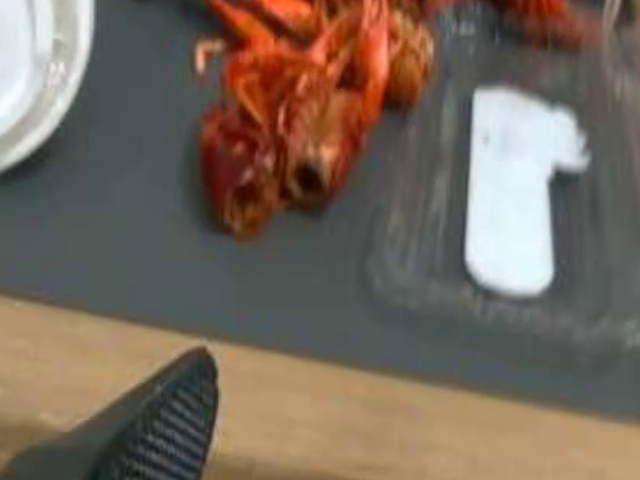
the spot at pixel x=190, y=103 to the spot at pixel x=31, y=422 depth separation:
10.4 cm
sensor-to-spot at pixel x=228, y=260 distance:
24.9 cm
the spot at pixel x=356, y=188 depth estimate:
28.3 cm
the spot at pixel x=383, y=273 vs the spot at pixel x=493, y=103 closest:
the spot at pixel x=383, y=273
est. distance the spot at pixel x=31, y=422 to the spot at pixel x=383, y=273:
10.4 cm
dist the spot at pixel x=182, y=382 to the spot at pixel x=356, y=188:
17.8 cm
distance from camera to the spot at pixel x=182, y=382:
11.0 cm
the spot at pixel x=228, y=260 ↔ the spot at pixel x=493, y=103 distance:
14.8 cm
